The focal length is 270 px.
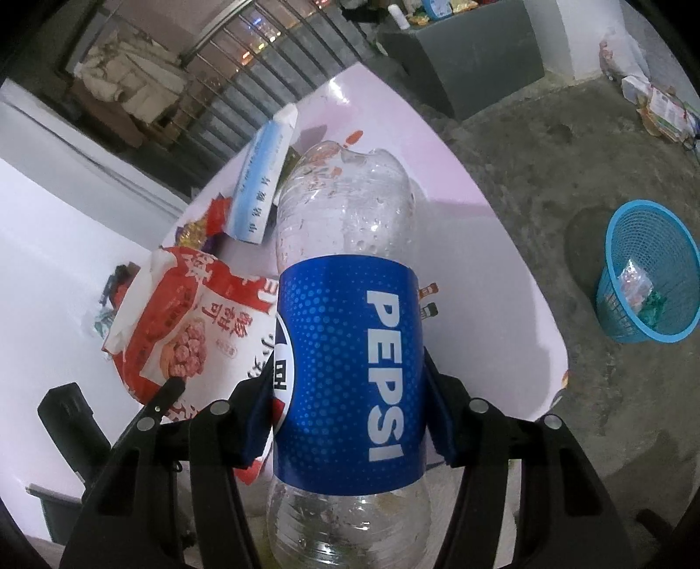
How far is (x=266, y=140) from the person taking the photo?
24.4 centimetres

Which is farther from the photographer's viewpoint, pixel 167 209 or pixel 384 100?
pixel 167 209

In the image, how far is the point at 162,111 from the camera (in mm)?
1206

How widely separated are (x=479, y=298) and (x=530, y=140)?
0.869 meters

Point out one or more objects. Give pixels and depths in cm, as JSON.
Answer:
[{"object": "Pepsi bottle", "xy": [350, 350], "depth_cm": 8.6}]

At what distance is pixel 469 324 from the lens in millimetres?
141

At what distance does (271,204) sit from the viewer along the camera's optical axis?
0.858 feet

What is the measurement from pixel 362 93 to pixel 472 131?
701mm

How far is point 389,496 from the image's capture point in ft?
0.237

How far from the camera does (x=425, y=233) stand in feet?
0.580

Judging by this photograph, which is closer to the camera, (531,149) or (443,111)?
(531,149)

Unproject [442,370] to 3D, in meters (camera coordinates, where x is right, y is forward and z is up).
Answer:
(0.054, 0.139, -0.045)

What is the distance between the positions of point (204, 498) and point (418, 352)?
87 mm

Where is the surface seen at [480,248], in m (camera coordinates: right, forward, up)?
(0.088, 0.160, 0.027)

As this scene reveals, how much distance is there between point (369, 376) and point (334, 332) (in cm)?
1.9

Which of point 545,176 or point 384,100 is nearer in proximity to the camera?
point 384,100

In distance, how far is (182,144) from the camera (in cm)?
193.3

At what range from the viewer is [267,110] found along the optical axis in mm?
1930
